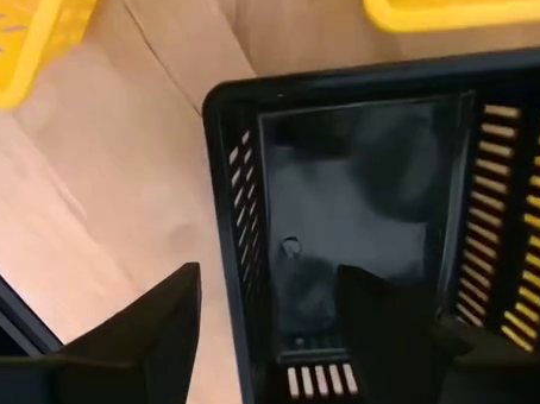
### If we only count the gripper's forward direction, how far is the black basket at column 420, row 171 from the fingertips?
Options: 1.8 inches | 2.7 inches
2.7 inches

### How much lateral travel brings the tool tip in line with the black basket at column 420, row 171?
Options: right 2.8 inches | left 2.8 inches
right 2.8 inches

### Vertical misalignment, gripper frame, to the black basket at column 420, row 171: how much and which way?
up 0.5 inches

